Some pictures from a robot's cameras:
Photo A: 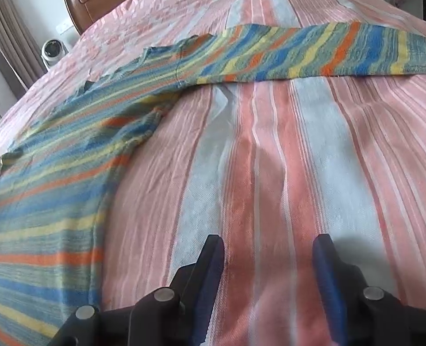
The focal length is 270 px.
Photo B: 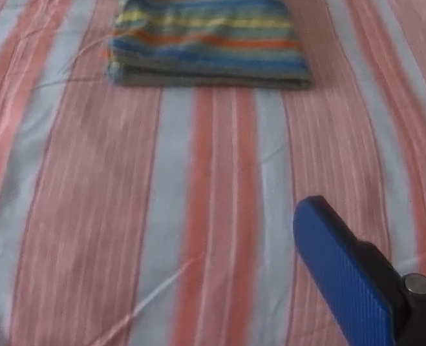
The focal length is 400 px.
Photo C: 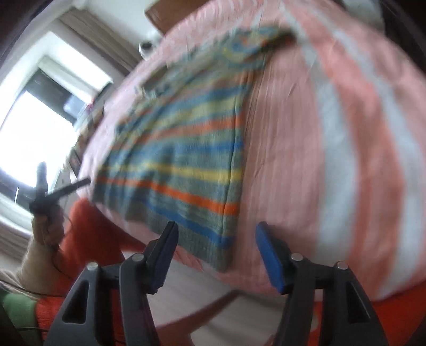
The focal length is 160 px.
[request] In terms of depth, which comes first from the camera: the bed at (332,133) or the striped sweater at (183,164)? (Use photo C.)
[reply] That's the bed.
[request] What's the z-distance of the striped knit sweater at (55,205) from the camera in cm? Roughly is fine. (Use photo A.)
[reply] 21 centimetres.
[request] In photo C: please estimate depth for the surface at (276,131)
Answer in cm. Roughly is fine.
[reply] Depth: 16 centimetres.
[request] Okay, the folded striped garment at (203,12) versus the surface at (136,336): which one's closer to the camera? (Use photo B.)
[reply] Should be the surface at (136,336).
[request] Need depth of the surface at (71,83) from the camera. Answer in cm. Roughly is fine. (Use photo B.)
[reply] It's 31 centimetres away.
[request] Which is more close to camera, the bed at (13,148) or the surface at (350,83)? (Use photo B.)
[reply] The bed at (13,148) is in front.
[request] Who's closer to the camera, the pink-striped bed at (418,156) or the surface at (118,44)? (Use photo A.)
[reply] The pink-striped bed at (418,156) is in front.
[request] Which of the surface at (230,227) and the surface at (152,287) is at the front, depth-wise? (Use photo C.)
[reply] I'd say the surface at (152,287).
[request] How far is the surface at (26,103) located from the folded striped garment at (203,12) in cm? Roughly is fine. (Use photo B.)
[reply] Approximately 18 centimetres.
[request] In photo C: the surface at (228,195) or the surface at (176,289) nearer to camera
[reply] The surface at (228,195) is nearer.
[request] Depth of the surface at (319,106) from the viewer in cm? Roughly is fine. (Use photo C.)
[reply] About 13 centimetres from the camera.
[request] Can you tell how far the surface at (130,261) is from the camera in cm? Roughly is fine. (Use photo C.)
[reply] About 7 centimetres.
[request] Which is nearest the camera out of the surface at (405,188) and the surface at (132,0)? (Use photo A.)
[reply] The surface at (405,188) sits closer.
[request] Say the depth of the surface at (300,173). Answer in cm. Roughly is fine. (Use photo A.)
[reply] Somewhere near 15 centimetres.
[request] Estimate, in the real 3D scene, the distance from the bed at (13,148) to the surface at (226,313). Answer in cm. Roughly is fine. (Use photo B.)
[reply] 19 centimetres
